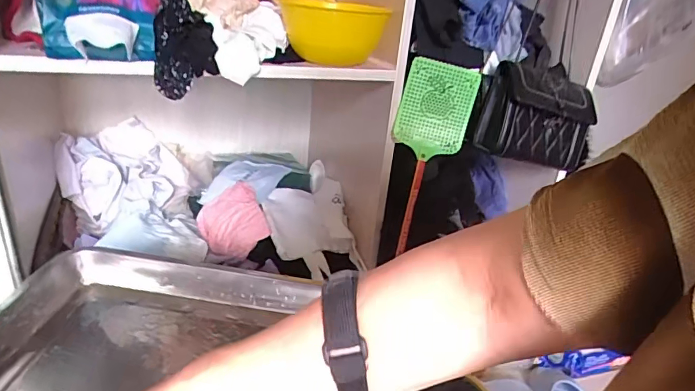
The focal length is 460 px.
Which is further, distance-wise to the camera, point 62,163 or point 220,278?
point 62,163

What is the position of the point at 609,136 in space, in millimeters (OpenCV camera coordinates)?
(527, -120, 919)

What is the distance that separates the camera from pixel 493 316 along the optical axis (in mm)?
272

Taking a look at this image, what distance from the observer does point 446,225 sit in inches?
40.15

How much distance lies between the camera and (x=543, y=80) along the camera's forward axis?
0.814 metres

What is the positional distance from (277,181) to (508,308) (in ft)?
3.171

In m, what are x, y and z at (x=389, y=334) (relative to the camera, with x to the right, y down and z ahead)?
(0.026, 0.085, 0.280)

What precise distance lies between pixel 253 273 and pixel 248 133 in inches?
32.04

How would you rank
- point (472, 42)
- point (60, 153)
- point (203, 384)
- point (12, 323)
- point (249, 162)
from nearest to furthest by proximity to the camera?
1. point (203, 384)
2. point (12, 323)
3. point (472, 42)
4. point (60, 153)
5. point (249, 162)

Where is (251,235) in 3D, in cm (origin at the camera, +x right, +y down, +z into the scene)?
(-21.6, 9.0, 102.1)

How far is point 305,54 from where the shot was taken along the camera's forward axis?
100.1 cm

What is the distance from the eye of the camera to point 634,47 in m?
0.822

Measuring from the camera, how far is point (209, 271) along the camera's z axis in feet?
1.744

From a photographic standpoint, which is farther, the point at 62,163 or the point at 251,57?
the point at 62,163

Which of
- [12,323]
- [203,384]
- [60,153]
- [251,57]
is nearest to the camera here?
[203,384]

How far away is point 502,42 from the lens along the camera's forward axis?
0.843 meters

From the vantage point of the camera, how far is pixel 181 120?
1.224 metres

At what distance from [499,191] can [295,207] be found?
508mm

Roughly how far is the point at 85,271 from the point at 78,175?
599 mm

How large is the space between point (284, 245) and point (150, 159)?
450 mm

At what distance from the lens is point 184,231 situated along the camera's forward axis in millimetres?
1011

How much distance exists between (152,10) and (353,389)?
603mm

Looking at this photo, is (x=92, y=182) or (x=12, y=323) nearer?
(x=12, y=323)
